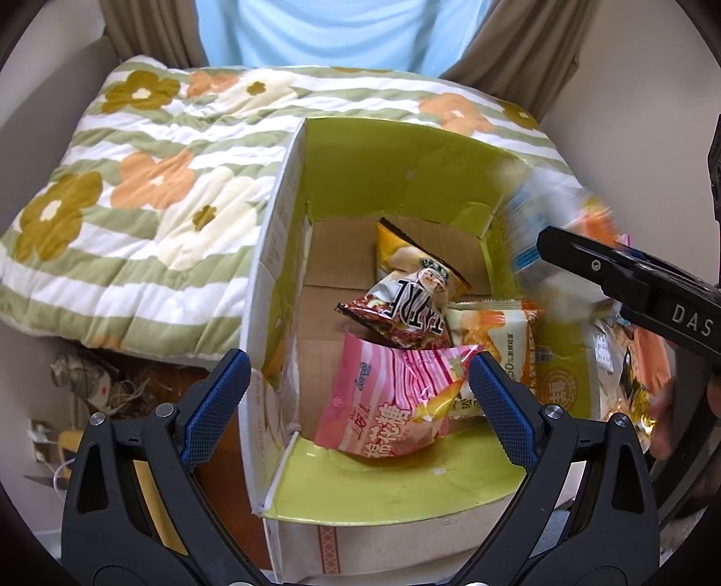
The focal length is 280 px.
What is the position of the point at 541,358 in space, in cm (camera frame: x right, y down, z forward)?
(16.4, 7.3, 20.7)

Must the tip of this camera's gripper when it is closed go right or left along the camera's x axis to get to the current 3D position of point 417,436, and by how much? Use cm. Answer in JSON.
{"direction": "right", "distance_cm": 3.8}

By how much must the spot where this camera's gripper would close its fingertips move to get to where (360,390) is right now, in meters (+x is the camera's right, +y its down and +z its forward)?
(-0.001, 0.040, 0.044)

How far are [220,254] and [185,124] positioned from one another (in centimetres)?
49.9

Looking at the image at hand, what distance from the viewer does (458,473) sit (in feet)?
0.50

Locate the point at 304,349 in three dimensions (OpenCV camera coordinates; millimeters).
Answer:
(-52, 65, 242)

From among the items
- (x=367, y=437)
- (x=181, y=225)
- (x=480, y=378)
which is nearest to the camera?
(x=480, y=378)

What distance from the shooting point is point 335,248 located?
29.2 cm

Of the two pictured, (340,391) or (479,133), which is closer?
(340,391)

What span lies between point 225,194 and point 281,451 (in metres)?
0.53

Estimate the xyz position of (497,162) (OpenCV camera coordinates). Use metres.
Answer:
(0.144, -0.124, 0.254)

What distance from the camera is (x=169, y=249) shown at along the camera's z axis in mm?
450

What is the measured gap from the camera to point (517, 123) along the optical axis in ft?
2.80

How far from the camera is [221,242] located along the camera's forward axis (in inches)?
18.51

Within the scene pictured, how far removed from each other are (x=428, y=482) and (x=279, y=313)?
6.15 inches

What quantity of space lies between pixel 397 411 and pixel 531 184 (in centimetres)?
24.8

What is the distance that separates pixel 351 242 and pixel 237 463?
81.8 cm

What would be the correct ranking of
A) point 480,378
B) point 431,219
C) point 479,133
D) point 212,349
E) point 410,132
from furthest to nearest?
point 479,133 → point 212,349 → point 431,219 → point 410,132 → point 480,378

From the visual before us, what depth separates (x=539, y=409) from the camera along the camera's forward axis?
0.07 metres

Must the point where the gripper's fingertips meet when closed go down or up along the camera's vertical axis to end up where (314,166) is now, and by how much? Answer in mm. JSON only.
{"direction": "up", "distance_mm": 142}

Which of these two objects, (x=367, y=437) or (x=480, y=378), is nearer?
(x=480, y=378)

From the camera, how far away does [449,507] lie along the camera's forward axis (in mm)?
110

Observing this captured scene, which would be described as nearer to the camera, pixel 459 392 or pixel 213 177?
pixel 459 392

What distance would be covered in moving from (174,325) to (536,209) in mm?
539

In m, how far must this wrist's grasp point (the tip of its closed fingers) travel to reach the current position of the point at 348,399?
0.07

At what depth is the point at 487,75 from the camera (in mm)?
921

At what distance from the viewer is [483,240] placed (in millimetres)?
322
